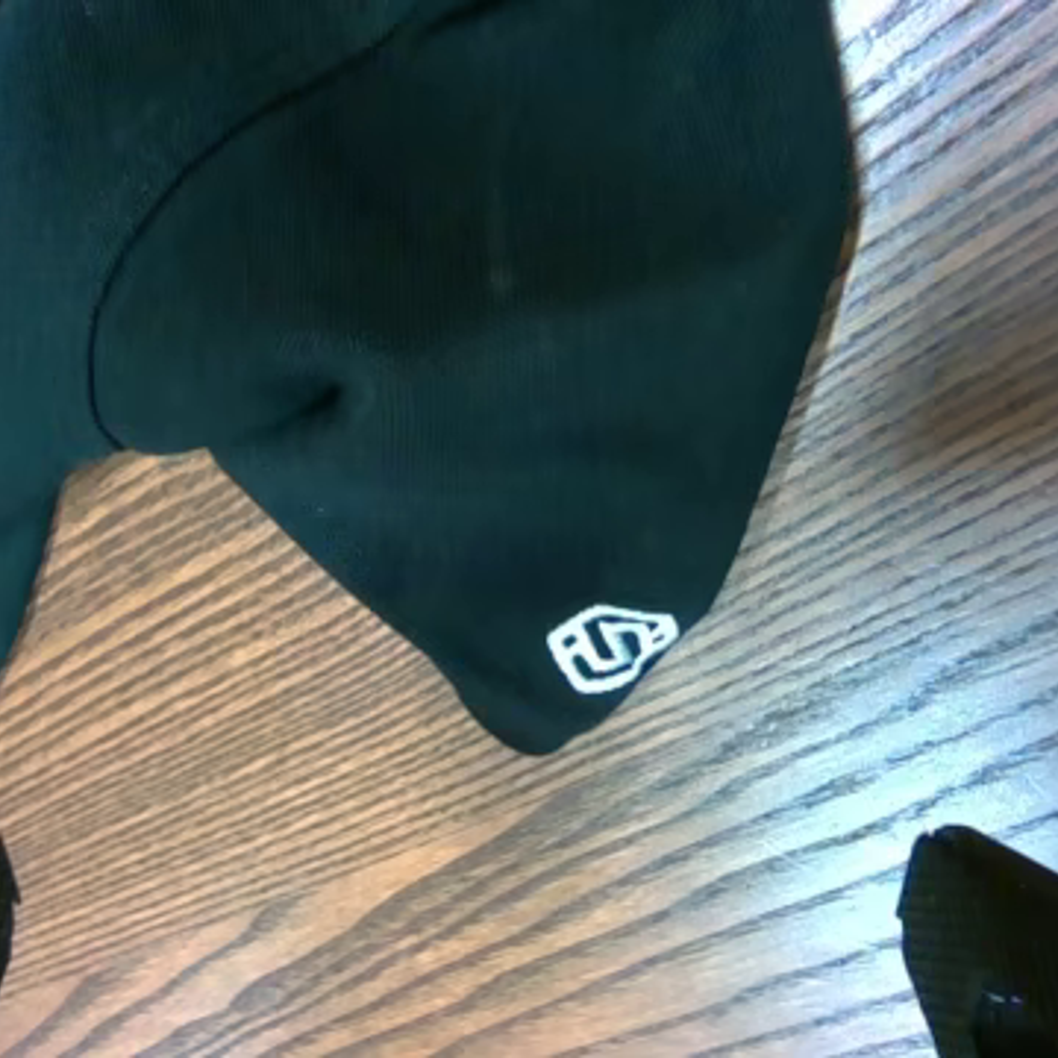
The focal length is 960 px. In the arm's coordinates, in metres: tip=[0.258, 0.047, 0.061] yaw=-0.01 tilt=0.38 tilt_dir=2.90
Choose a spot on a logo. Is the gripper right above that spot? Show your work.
Logo: pixel (603, 645)
Where the gripper would land: (579, 662)
Error right in the picture ≈ 0.003 m
Error up in the picture ≈ 0.003 m
Picture right, in the arm's axes = (cos(yaw), sin(yaw)) = (cos(-0.01), sin(-0.01)) = (1.000, -0.010)
Picture up, in the arm's axes = (-sin(yaw), cos(yaw)) = (0.010, 1.000)
Move = error right * picture right + error up * picture up = 0.003 * (1.000, -0.010) + 0.003 * (0.010, 1.000) = (0.003, 0.003) m
Target = tip + move = (0.258, 0.047) + (0.003, 0.003) = (0.261, 0.050) m
Distance to move = sqrt(0.003^2 + 0.003^2) = 0.004 m
Lined up (within 0.02 m)? 0.004 < 0.02, so yes
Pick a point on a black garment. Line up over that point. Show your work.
Black garment: pixel (395, 248)
Where the gripper would land: (579, 662)
Error right in the picture ≈ -0.031 m
Error up in the picture ≈ 0.056 m
Picture right, in the arm's axes = (cos(yaw), sin(yaw)) = (cos(-0.01), sin(-0.01)) = (1.000, -0.010)
Picture up, in the arm's axes = (-sin(yaw), cos(yaw)) = (0.010, 1.000)
Move = error right * picture right + error up * picture up = -0.031 * (1.000, -0.010) + 0.056 * (0.010, 1.000) = (-0.030, 0.056) m
Target = tip + move = (0.258, 0.047) + (-0.030, 0.056) = (0.228, 0.103) m
Distance to move = sqrt((-0.030)^2 + 0.056^2) = 0.064 m
Lined up already (within 0.02 m)? 0.064 >= 0.02, so no
